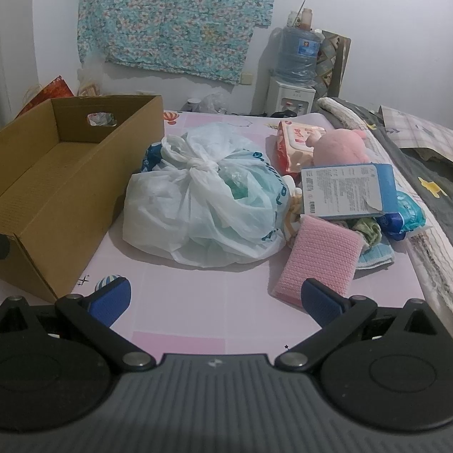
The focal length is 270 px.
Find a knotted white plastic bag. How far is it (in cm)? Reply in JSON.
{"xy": [204, 200], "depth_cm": 28.4}
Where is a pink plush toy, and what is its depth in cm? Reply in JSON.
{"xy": [340, 146], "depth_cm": 36.6}
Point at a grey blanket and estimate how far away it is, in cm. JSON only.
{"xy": [440, 200], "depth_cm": 41.2}
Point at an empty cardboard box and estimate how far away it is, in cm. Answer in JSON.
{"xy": [33, 192], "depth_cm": 42.1}
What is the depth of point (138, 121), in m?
0.379
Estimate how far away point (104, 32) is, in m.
1.455
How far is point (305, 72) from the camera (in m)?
1.465
